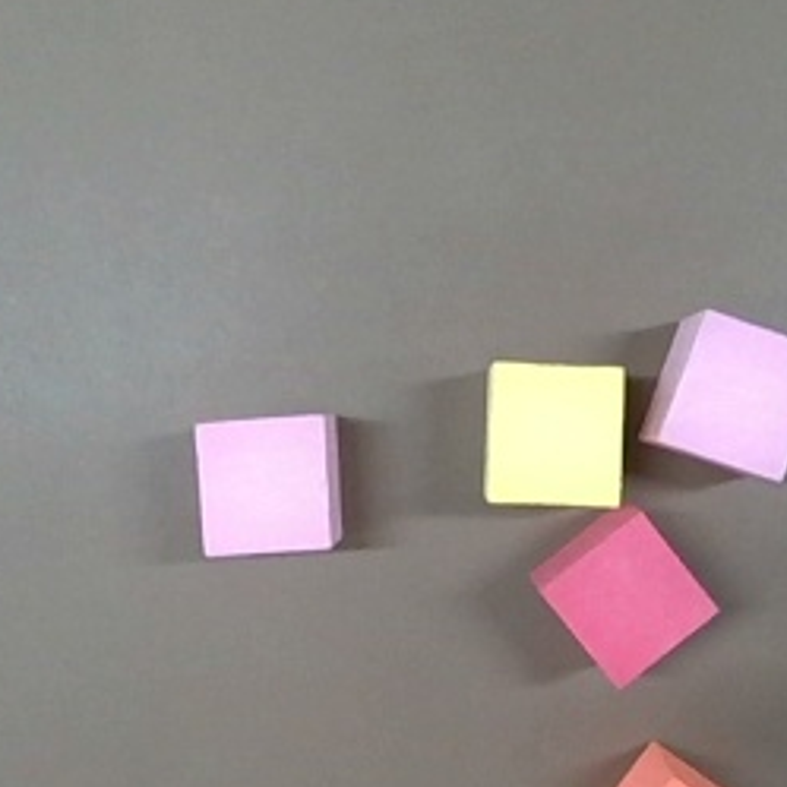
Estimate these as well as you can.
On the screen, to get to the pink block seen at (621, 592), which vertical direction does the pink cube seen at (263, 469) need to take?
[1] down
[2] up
[1]

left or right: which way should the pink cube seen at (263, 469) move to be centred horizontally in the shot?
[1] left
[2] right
[2]

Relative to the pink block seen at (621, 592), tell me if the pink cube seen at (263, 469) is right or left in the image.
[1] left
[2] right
[1]

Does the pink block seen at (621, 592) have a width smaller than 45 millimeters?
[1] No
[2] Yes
[1]

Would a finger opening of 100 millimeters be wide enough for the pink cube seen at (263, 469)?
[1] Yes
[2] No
[1]

